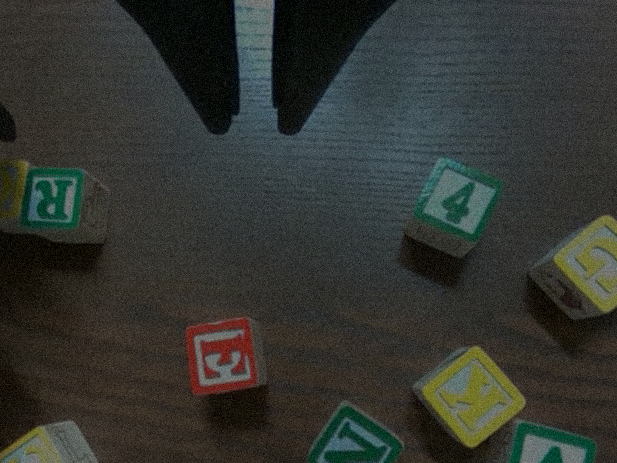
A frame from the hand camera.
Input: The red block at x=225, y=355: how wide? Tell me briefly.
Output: The red block at x=225, y=355: about 3.2 centimeters.
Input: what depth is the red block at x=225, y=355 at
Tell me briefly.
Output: Close to 22.7 centimeters.
